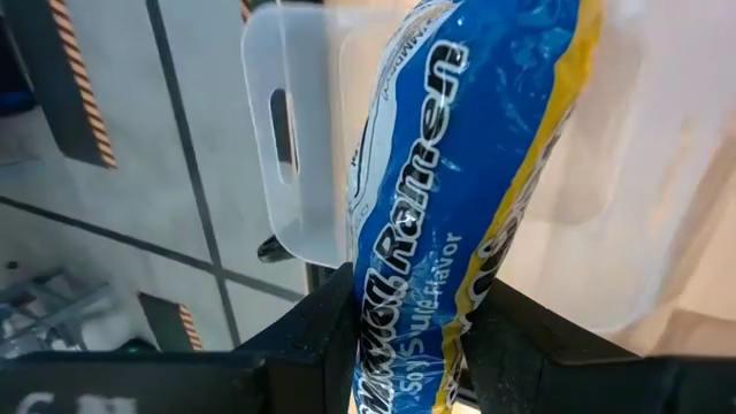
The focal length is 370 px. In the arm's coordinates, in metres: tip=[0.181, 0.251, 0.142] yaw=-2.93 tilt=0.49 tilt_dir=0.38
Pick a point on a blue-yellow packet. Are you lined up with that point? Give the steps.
Blue-yellow packet: pixel (487, 59)
Spot straight below the gripper: (502, 151)
Gap right in the image ≈ 0.022 m (as if seen from straight overhead; perspective puts the point's pixel left of the landing spot)
Gap up in the image ≈ 0.061 m
Image right, in the arm's axes = (cos(yaw), sin(yaw)) = (cos(-2.93), sin(-2.93)) = (-0.978, -0.210)
Image up, in the arm's axes = (-sin(yaw), cos(yaw)) = (0.210, -0.978)
Move = gap right × image right + gap up × image up = 0.022 × (-0.978, -0.210) + 0.061 × (0.210, -0.978) = (-0.009, -0.064) m
Goal = tip + move = (0.181, 0.251) + (-0.009, -0.064) = (0.172, 0.187) m
Length of the move = √((-0.009)² + (-0.064)²) = 0.065 m
Lined up (within 0.02 m)? 0.065 ≥ 0.02, so no
